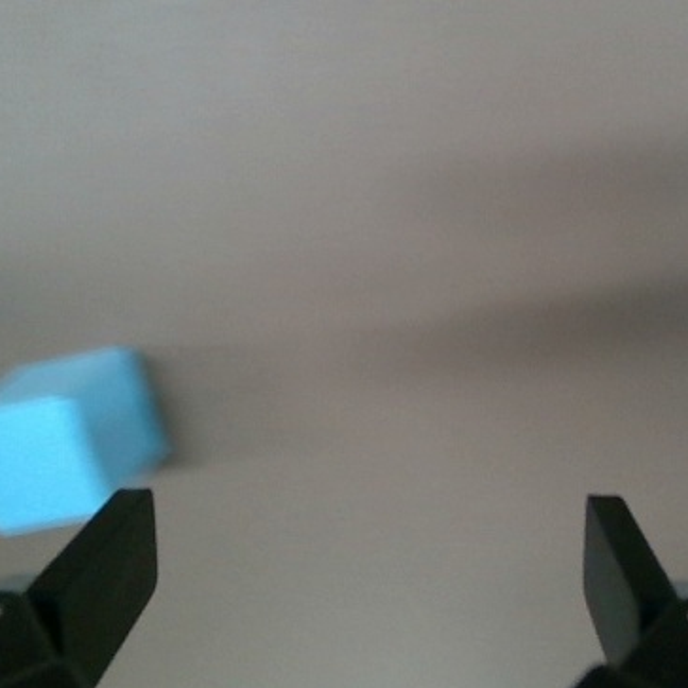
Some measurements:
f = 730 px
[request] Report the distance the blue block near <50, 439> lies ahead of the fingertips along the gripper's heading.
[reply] 15.9 cm
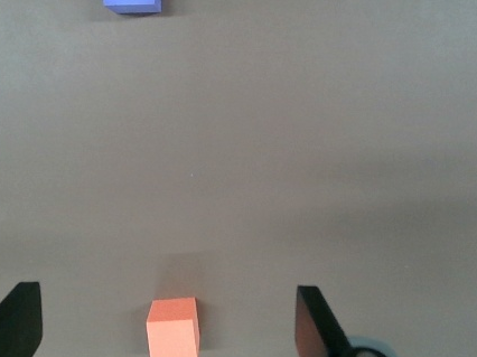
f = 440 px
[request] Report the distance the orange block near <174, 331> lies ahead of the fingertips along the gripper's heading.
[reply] 36.6 cm
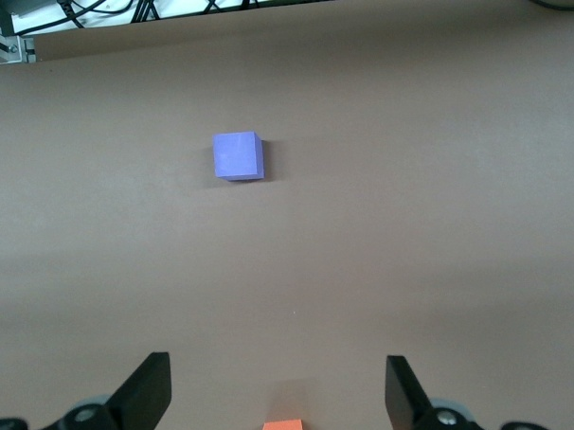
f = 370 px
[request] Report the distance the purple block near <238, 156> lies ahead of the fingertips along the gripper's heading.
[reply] 36.6 cm
